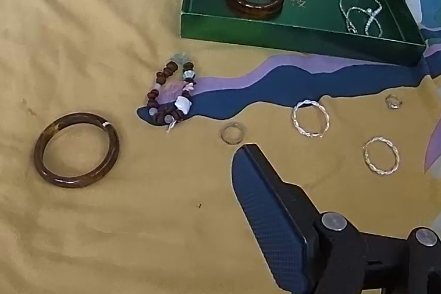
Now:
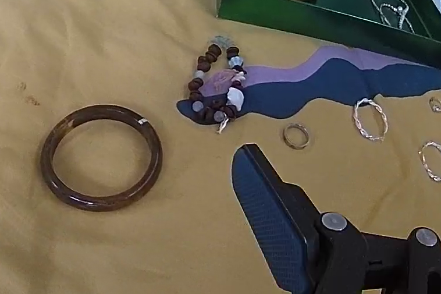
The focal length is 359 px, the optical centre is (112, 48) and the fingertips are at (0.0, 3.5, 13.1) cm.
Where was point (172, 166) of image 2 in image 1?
[128, 156]
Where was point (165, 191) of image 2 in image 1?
[121, 174]
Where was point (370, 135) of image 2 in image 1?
[308, 133]
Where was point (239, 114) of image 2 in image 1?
[186, 117]
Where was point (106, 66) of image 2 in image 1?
[87, 84]
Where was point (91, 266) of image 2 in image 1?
[62, 226]
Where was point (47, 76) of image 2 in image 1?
[43, 94]
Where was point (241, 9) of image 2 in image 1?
[203, 30]
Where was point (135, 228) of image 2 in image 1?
[95, 200]
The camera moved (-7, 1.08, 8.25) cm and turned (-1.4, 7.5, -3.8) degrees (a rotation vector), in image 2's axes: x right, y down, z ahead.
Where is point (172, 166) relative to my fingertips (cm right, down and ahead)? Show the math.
Same point in image 1: (128, 156)
Lens distortion: small
Corrected for the turn = (128, 156) rotated by (1.4, -7.5, 3.8) degrees = (74, 146)
Parallax in x = 74 - 172 = -98 px
Pixels from centre = 74 - 112 = -38 px
Depth = (focal length * move right - pixels from centre * move ahead) / parallax = (359 * (-7) - (-38) * 8.25) / (-98) = (-2513 - (-313.5)) / (-98) = -2199.5 / (-98) = 22.4 cm
Right of the camera ≈ 3.9 cm
Down from the camera ≈ 7.7 cm
From the fingertips = (right, down, depth) - fingertips = (3.9, 7.7, 22.4) - (0.0, 3.5, 13.1) = (3.9, 4.2, 9.3) cm
Is that point where the fingertips would close? no
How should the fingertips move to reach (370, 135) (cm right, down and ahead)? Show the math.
Same point in image 1: (308, 133)
Lens distortion: too large to triangulate
Depth ≈ 22.2 cm
Right of the camera ≈ 20.2 cm
Down from the camera ≈ 6.8 cm
From the fingertips = (right, down, depth) - fingertips = (20.2, 6.8, 22.2) - (0.0, 3.5, 13.1) = (20.2, 3.3, 9.1) cm
Is that point where the fingertips would close? no
